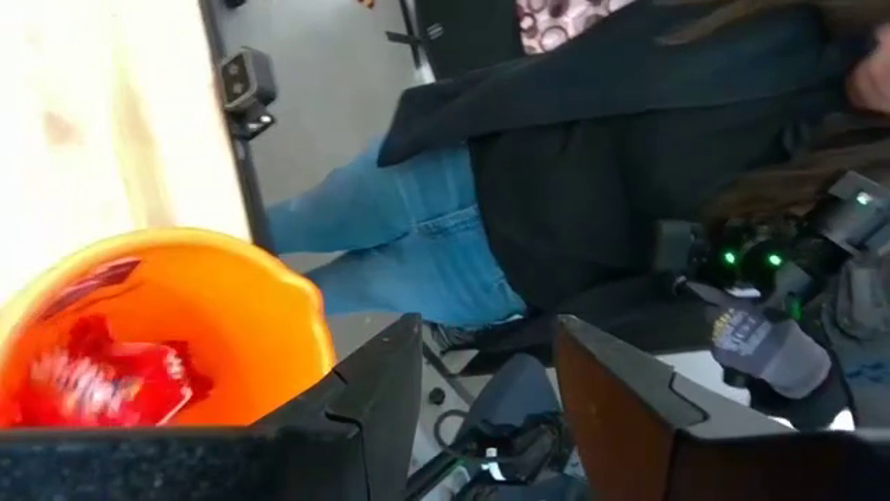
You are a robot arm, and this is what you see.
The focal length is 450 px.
- depth of the orange cup @ <264, 301>
(A) 28 centimeters
(B) 14 centimeters
(C) 7 centimeters
- (A)
- How should I move, left or right, to get my gripper in line with the orange cup @ <264, 301>?
(A) left
(B) right
- (A)
